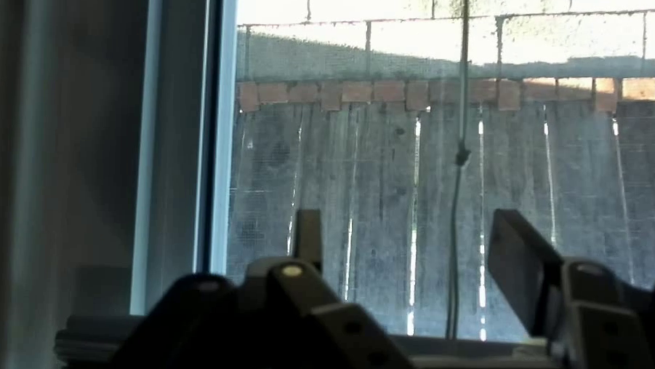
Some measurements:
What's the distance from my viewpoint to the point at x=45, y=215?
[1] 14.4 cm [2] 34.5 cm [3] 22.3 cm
3
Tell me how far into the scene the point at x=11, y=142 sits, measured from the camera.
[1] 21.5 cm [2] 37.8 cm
1
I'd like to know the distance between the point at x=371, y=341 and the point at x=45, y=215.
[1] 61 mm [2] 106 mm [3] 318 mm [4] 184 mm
4
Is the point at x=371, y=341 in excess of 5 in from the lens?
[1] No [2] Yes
1
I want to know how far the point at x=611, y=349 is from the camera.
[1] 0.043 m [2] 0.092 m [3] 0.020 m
2
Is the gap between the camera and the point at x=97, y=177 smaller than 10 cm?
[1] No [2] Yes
1
